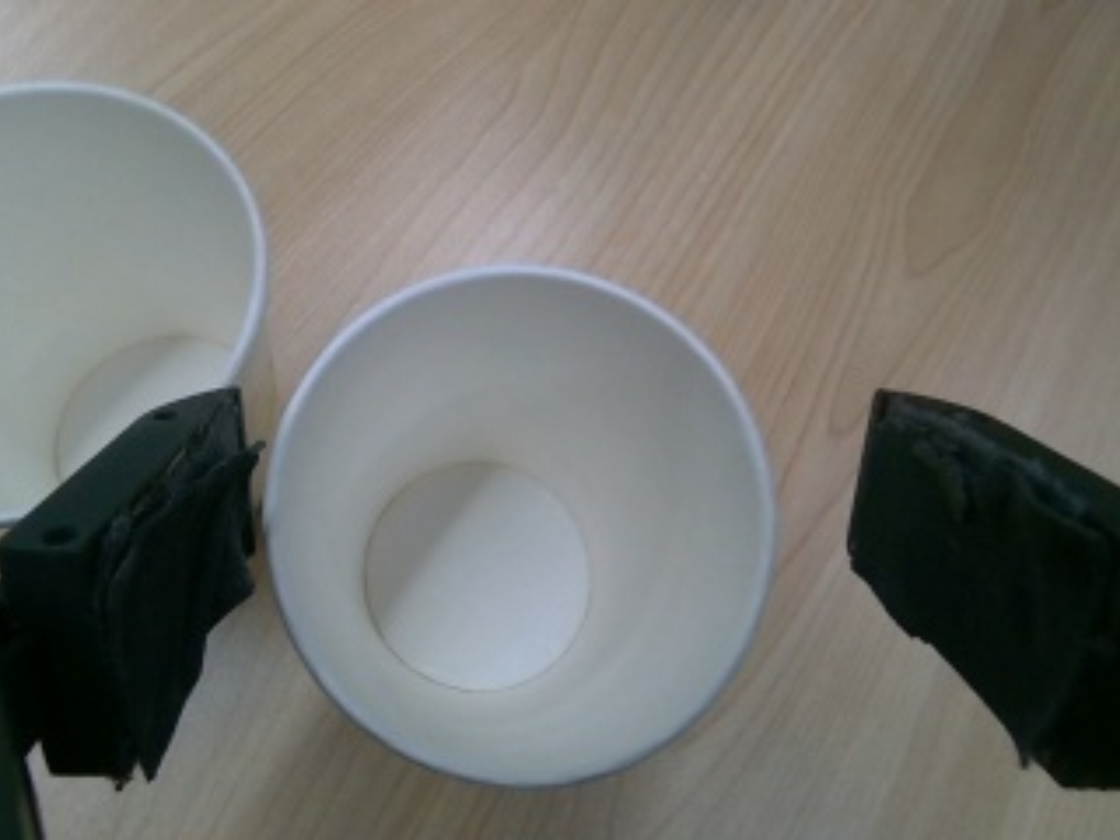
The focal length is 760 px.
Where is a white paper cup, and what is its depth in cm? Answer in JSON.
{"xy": [554, 428], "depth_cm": 14.5}
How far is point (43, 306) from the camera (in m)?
0.153
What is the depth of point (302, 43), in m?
0.228
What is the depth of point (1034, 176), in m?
0.232
